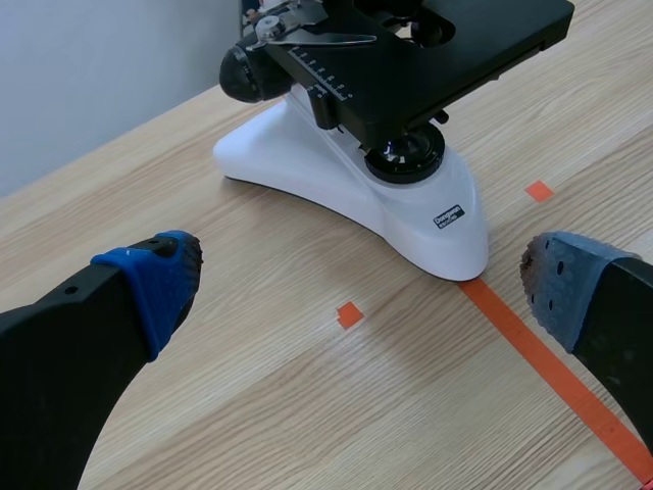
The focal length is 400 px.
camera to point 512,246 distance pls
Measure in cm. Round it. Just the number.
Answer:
35
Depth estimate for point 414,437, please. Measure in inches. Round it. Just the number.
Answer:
11
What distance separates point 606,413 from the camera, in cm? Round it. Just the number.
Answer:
27
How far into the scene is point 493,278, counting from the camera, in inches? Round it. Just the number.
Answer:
13
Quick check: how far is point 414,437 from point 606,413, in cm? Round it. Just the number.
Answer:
13
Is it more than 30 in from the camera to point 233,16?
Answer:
Yes.
